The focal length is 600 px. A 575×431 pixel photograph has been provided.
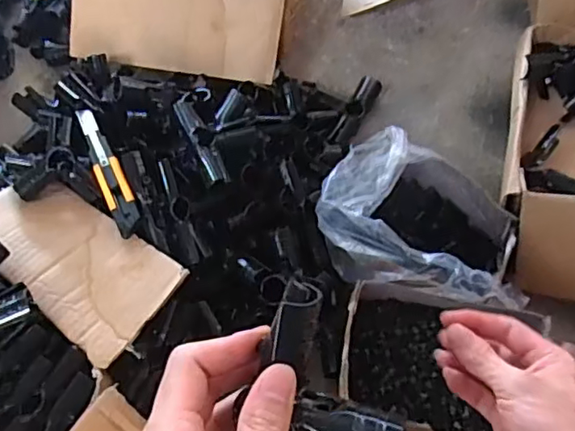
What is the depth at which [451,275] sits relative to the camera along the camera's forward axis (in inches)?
26.14

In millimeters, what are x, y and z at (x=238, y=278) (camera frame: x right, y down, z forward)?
(-58, 75, 705)

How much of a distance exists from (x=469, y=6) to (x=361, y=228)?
1.865ft

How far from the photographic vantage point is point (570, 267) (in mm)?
732

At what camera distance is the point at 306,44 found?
3.202 feet

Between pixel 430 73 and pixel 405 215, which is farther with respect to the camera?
pixel 430 73

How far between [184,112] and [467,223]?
39.6 cm

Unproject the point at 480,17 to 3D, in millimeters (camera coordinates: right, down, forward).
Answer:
(325, -334, 1032)

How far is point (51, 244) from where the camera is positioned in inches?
26.48

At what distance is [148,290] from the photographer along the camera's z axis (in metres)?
0.649

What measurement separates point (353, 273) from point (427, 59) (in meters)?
0.429

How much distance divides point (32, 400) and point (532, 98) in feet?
2.325

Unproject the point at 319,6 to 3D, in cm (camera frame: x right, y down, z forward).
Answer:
(5.3, -35.3, 101.6)

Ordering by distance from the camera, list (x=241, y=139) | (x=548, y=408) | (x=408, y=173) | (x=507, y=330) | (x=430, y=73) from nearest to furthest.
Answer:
(x=548, y=408) → (x=507, y=330) → (x=241, y=139) → (x=408, y=173) → (x=430, y=73)

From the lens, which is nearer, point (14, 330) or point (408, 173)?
point (14, 330)

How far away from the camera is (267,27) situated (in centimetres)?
85.7

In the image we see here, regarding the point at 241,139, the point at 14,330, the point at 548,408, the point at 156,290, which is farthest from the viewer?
the point at 241,139

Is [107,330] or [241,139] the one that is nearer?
[107,330]

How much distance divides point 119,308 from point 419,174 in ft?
1.396

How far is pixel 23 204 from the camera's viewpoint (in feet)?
2.296

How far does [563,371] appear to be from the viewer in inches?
16.59

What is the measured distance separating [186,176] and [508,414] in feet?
1.478

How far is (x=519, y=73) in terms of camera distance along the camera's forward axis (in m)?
0.796
